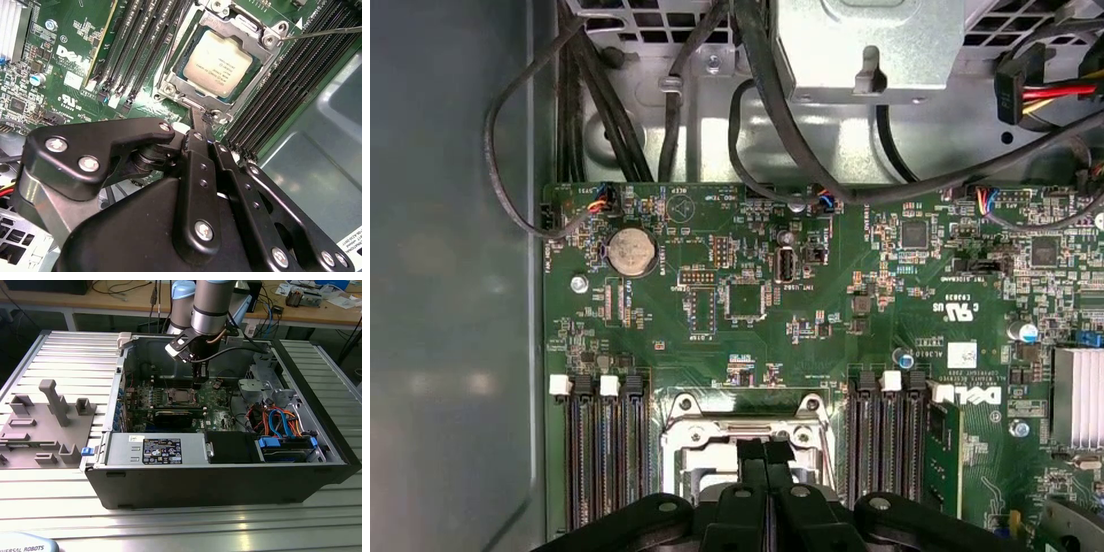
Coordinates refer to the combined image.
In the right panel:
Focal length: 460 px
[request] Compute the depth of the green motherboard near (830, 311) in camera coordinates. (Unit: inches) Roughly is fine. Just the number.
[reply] 8
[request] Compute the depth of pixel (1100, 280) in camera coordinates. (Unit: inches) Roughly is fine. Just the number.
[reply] 8
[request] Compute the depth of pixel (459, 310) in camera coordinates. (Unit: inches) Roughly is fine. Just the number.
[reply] 6
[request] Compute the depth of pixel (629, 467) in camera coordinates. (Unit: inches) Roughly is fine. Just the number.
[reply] 8
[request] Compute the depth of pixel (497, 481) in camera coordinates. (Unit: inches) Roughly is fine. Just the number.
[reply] 7
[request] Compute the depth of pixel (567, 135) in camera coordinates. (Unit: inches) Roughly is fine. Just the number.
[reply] 8
